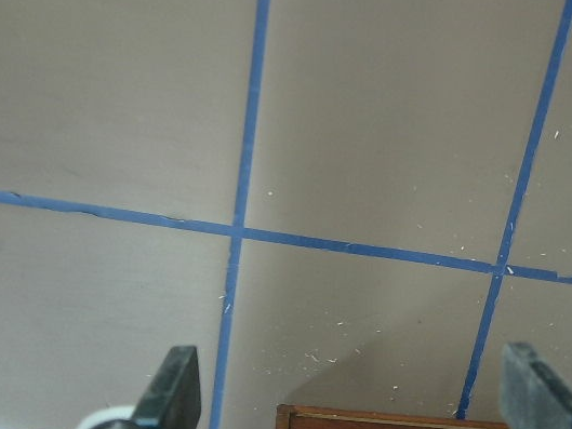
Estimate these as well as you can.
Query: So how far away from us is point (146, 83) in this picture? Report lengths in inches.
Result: It's roughly 16.5 inches from the lens.
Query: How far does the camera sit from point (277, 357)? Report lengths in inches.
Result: 18.6 inches.
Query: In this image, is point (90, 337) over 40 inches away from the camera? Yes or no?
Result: no
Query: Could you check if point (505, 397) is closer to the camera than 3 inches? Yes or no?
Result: no
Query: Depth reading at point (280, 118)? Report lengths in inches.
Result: Roughly 16.6 inches from the viewpoint.
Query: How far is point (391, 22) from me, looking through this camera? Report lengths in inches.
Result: The camera is 15.9 inches from point (391, 22).
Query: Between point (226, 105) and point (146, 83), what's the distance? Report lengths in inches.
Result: Straight line: 2.6 inches.
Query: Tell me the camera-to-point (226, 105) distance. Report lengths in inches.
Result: 16.6 inches, roughly.
